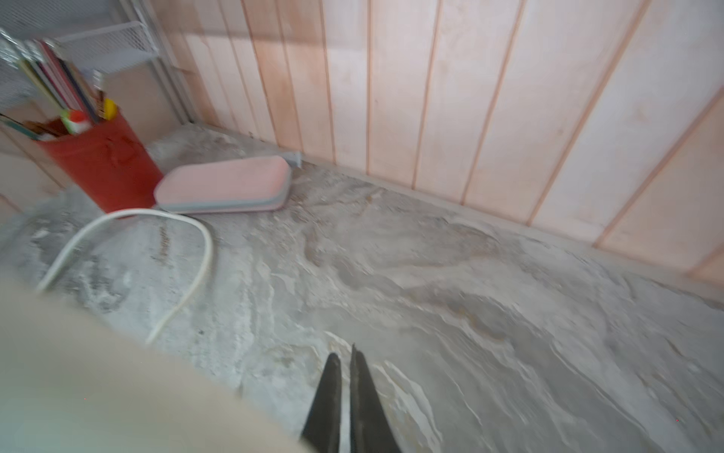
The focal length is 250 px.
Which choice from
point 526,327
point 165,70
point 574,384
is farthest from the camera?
point 165,70

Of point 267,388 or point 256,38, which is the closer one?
point 267,388

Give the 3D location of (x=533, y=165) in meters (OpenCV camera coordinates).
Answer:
(0.198, -0.058, 0.268)

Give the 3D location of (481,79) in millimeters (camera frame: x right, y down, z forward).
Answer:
(134, -134, 252)

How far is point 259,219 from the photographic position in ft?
1.092

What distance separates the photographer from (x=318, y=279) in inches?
10.38

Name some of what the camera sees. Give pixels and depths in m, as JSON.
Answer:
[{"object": "pink case", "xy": [223, 185], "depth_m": 0.330}]

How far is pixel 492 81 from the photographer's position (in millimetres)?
248

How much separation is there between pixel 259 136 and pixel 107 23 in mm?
298

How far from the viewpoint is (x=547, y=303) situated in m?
0.223

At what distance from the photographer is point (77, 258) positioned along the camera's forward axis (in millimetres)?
321

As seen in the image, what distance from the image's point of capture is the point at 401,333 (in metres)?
0.219

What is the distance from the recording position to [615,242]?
262mm

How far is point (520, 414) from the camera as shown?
0.175 m

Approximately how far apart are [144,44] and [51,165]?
264 mm

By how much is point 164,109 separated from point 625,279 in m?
0.778

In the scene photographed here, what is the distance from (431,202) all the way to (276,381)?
0.250m
